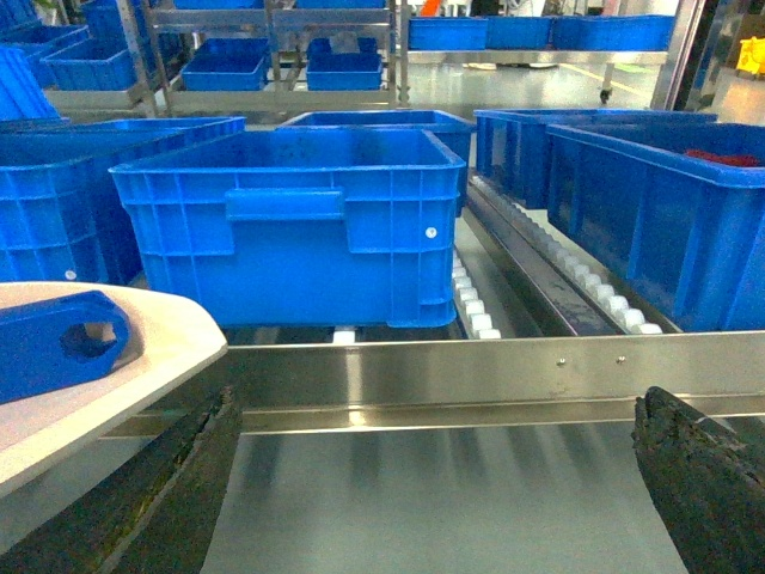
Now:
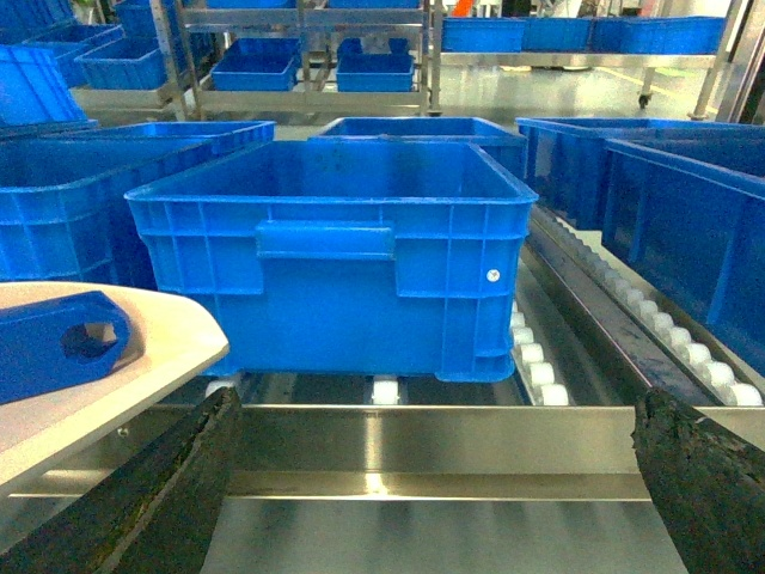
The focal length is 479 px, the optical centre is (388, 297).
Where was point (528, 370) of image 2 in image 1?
[470, 320]
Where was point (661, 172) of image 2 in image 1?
[590, 151]
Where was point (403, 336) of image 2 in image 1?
[357, 289]
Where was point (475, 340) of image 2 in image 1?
[418, 290]
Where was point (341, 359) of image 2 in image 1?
[304, 311]
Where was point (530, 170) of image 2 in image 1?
[488, 160]
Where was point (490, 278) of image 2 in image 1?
[429, 234]
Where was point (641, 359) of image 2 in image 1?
[563, 304]
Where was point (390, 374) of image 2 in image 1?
[349, 325]
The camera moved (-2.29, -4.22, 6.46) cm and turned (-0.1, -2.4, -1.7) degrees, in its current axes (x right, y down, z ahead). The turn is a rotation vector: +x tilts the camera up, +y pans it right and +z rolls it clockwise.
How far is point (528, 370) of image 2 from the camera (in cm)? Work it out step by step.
Match in image 1: (470, 320)
Lens distortion: small
With the camera's turn undone = (470, 320) rotated by (0.1, 2.4, 1.7) degrees = (490, 322)
Parallax in y = 322 - 370 = -48 px
Pixels from centre = 322 - 297 = 25 px
Depth = (focal length * move down - pixels from centre * move ahead) / parallax = (479 * (-4.22) - 25 * 6.46) / (-48) = (-2021.38 - 161.5) / (-48) = -2182.88 / (-48) = 45.5 cm
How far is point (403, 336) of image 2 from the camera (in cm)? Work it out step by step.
Match in image 1: (357, 289)
Lens distortion: small
With the camera's turn undone = (357, 289) rotated by (0.1, 2.4, 1.7) degrees = (377, 288)
Parallax in y = 288 - 336 = -48 px
Pixels from centre = 288 - 297 = -9 px
Depth = (focal length * move down - pixels from centre * move ahead) / parallax = (479 * (-4.22) - (-9) * 6.46) / (-48) = (-2021.38 - (-58.14)) / (-48) = -1963.24 / (-48) = 40.9 cm
